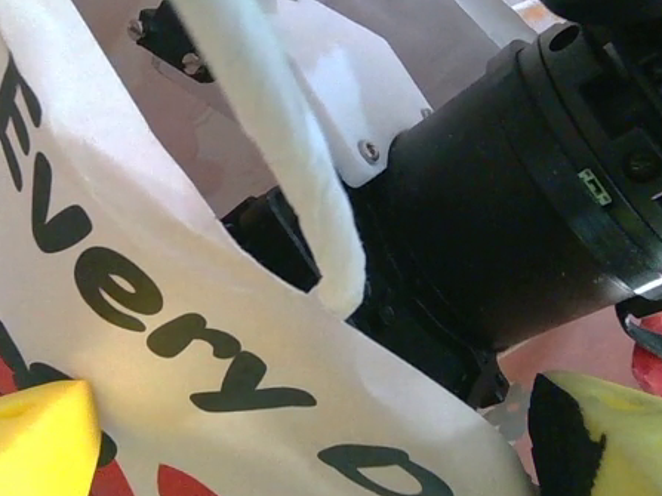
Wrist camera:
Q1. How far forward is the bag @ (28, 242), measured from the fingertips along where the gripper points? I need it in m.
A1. 0.008 m

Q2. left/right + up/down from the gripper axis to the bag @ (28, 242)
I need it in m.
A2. 0.045 m left and 0.025 m up

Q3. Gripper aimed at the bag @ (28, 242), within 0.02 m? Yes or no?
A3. no

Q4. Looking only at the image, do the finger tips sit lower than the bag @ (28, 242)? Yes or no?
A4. yes

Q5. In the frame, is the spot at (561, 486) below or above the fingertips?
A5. below

